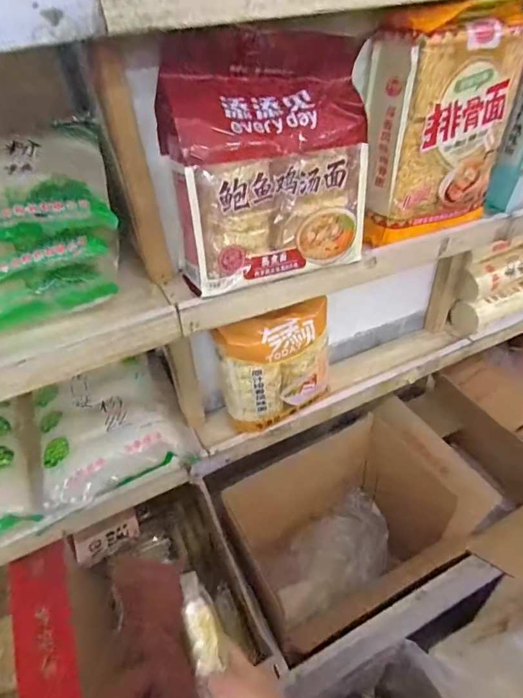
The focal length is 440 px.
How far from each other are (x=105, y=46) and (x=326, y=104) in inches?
8.73

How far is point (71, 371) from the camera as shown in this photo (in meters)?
0.467

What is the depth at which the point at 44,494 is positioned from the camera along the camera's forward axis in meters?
0.581

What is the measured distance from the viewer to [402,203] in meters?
0.578

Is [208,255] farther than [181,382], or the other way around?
[181,382]

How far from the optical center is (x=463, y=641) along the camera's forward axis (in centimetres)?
97.6

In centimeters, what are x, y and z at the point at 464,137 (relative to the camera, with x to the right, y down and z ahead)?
(25.4, -26.3, 55.1)

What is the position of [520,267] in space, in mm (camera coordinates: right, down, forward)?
(501, -156, 841)

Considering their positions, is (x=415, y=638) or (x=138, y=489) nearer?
(x=138, y=489)

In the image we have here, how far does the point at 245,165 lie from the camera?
0.454m

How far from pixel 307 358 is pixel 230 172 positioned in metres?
0.297

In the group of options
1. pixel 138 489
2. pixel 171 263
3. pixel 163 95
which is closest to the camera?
pixel 163 95

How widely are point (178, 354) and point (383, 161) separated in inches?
14.75

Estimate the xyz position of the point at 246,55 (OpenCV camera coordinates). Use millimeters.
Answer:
(-14, -289, 442)

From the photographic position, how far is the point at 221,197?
44.9 cm

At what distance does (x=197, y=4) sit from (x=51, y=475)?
22.01 inches

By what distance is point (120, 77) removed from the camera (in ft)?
1.392

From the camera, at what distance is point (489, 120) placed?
1.827 feet

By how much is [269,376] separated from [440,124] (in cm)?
38.4

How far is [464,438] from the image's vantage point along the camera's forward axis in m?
0.891

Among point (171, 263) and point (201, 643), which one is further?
point (171, 263)

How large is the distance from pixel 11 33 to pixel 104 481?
0.496m

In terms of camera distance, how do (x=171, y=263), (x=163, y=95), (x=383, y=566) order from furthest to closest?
(x=383, y=566) → (x=171, y=263) → (x=163, y=95)
